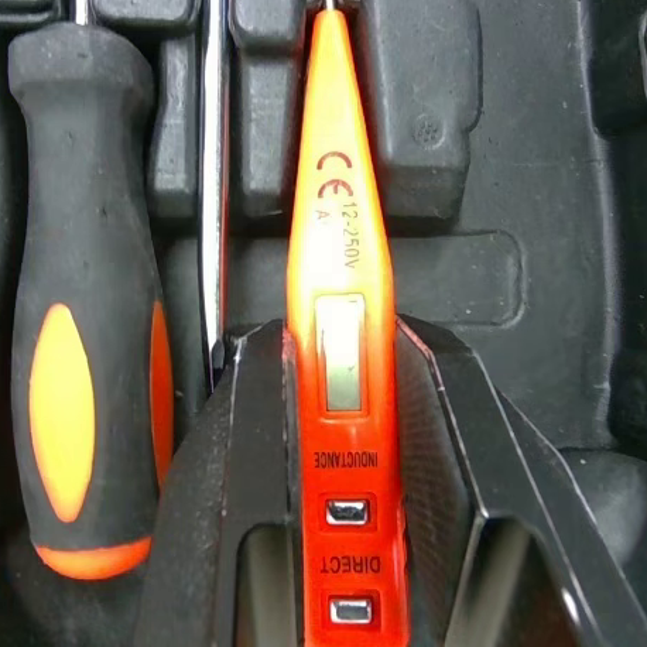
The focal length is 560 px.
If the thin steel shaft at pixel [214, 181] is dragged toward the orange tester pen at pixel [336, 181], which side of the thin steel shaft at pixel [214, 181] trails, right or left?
left

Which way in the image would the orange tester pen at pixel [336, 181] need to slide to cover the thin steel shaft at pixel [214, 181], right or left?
left

